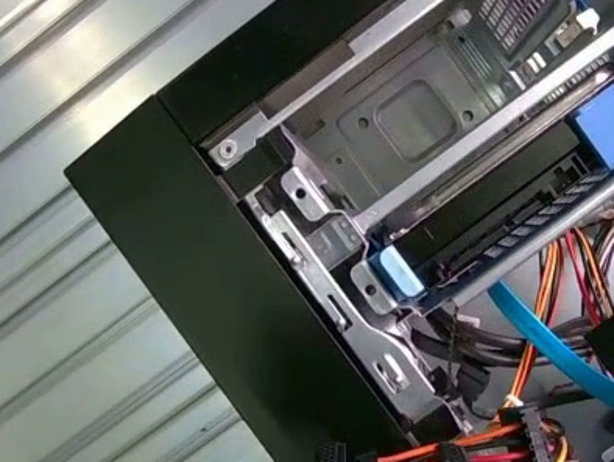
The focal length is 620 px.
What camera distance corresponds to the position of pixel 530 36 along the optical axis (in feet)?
0.876

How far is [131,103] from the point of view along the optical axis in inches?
14.16

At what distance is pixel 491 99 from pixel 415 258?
17.3cm

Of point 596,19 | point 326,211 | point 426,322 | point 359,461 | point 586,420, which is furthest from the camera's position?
point 586,420

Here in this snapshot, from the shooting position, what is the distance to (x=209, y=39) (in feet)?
1.157

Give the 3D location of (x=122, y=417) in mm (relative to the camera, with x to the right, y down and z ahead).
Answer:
(-107, 108, 365)

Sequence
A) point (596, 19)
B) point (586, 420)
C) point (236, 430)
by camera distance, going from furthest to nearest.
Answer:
1. point (236, 430)
2. point (586, 420)
3. point (596, 19)

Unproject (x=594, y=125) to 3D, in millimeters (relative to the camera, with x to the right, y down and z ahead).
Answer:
(85, -31, 176)

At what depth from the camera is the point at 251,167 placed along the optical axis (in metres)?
0.179

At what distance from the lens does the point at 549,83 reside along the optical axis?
18.1cm

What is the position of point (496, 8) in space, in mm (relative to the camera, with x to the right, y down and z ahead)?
(89, -105, 283)

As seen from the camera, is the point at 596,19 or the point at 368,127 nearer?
the point at 596,19

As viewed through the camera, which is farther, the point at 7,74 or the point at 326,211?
the point at 7,74

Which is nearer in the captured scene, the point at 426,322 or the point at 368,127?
the point at 426,322

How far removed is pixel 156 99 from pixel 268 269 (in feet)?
0.188

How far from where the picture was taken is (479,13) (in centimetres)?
30.8

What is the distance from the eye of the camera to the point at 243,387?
0.579ft

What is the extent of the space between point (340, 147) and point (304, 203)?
0.157 meters

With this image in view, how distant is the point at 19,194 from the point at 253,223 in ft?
0.798

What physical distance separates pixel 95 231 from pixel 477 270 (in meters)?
0.246

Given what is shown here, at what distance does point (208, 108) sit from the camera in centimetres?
17.5

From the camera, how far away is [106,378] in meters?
0.366

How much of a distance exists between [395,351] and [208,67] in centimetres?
9.6
